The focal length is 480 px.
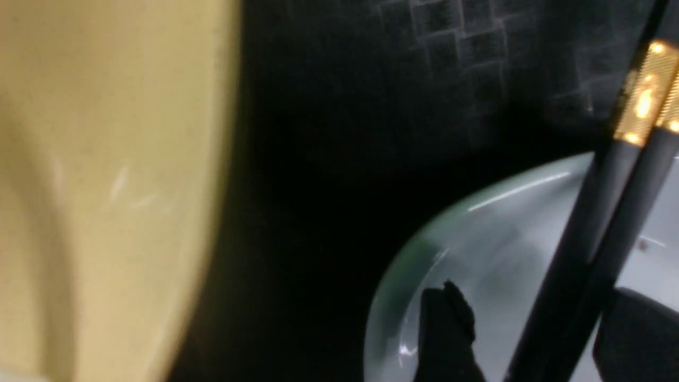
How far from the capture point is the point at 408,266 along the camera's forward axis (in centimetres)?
13.1

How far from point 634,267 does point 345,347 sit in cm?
9.1

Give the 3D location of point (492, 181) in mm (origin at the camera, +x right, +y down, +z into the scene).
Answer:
(42, -6, 143)

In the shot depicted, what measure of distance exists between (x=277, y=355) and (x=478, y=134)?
95 mm

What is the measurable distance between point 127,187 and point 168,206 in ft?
0.044

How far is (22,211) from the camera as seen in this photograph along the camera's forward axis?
5.83 inches

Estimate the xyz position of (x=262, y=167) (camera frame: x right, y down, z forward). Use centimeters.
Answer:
(-2.6, -1.0, 14.4)

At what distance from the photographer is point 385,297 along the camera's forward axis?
133 millimetres

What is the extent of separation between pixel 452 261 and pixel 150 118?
96mm

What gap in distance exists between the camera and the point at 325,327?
0.512ft

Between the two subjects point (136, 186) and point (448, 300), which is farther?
point (136, 186)

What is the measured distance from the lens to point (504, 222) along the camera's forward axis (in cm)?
12.9

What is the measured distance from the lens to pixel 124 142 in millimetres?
142

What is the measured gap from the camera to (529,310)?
144mm

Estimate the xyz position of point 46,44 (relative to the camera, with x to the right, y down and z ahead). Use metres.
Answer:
(-0.085, -0.044, 0.136)

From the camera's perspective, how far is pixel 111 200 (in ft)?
0.482

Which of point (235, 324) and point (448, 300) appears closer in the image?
point (448, 300)

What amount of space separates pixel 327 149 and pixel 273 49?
0.032 metres

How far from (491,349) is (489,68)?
0.276ft

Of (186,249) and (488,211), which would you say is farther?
(186,249)

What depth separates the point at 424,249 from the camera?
12.9 cm
